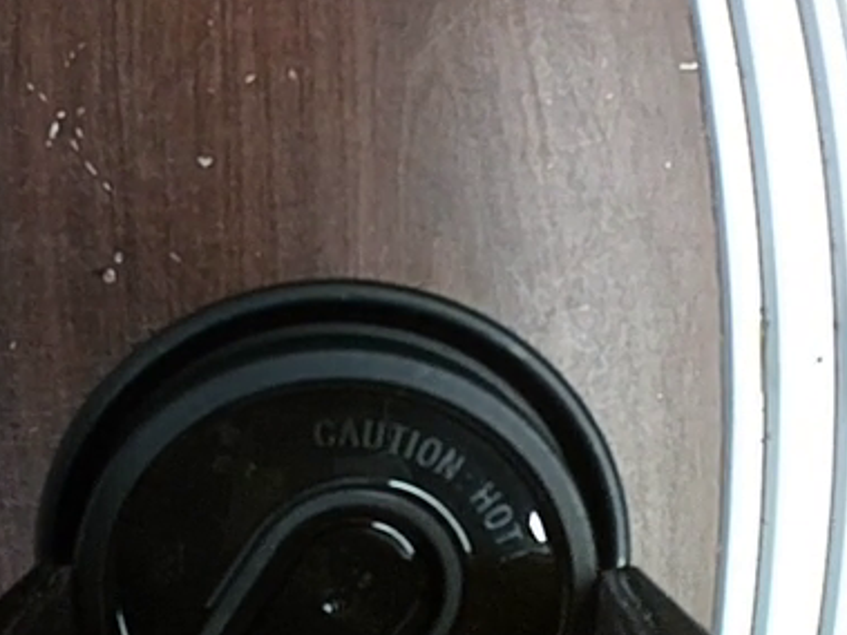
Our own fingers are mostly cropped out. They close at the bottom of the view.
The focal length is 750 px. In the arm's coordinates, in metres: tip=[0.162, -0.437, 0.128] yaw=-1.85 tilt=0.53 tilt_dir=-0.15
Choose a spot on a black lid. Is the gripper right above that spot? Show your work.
Black lid: pixel (340, 493)
Spot straight below the gripper: (337, 615)
Offset right in the image: about 0.001 m
Offset up in the image: about 0.019 m
Image right, in the arm's axes = (cos(yaw), sin(yaw)) = (cos(-1.85), sin(-1.85)) = (-0.276, -0.961)
Image up, in the arm's axes = (-sin(yaw), cos(yaw)) = (0.961, -0.276)
Move = offset right * image right + offset up * image up = 0.001 * (-0.276, -0.961) + 0.019 * (0.961, -0.276) = (0.018, -0.006) m
Target = tip + move = (0.162, -0.437) + (0.018, -0.006) = (0.180, -0.443) m
Length of the move = sqrt(0.018^2 + (-0.006)^2) = 0.019 m
Lined up (within 0.02 m)? 0.019 < 0.02, so yes
